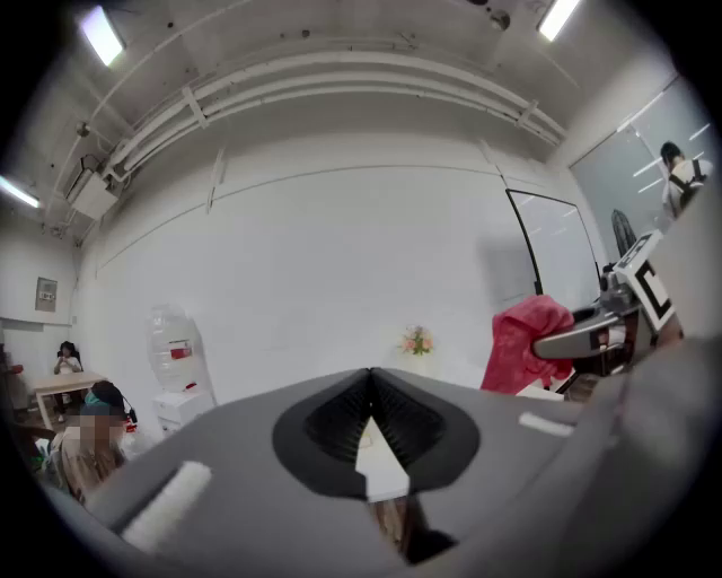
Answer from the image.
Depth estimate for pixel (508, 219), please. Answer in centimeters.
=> 107.8 centimeters
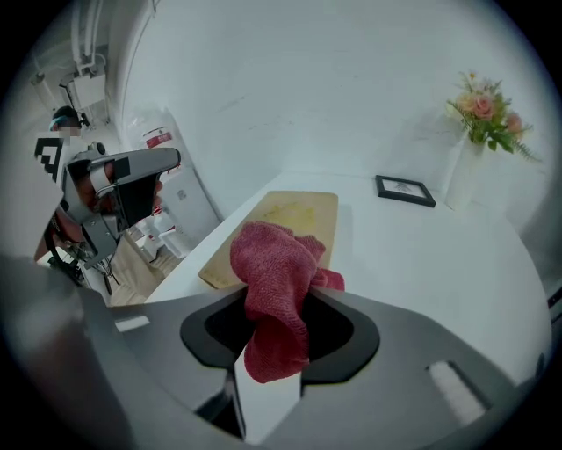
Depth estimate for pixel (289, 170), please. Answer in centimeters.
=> 48.2 centimeters
